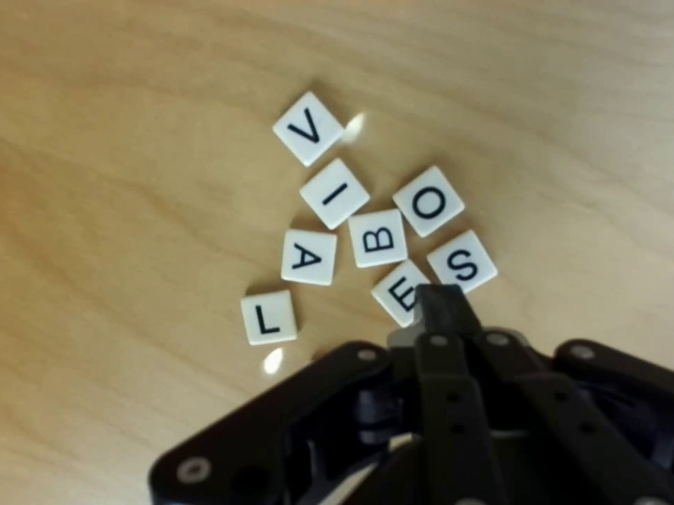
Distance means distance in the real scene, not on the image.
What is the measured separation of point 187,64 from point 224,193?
0.046 m

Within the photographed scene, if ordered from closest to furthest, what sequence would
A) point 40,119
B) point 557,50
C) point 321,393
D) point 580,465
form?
point 580,465, point 321,393, point 557,50, point 40,119

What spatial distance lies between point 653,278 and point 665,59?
74mm

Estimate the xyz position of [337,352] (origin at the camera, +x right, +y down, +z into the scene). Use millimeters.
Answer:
(0, 24, 122)

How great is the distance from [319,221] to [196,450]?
0.108 meters

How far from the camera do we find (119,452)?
0.698ft

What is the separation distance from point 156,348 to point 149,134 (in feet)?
0.268

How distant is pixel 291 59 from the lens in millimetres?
179

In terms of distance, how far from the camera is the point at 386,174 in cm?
18.2

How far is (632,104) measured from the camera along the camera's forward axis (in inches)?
6.71

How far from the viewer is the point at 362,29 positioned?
0.175 metres

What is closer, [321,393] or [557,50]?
[321,393]

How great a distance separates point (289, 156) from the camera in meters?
0.184

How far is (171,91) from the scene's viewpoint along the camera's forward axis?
0.185 meters

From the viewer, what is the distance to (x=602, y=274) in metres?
0.181

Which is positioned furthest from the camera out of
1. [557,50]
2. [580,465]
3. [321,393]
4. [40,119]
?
[40,119]

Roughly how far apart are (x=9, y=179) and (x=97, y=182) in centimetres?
3.4

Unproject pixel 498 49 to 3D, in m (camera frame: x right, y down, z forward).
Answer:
(0.054, -0.068, 0.172)

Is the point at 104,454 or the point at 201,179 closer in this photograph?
the point at 201,179

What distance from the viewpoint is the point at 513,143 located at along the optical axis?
17.6 centimetres

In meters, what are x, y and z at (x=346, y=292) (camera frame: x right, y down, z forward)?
(0.004, 0.015, 0.191)

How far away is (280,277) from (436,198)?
0.209 feet
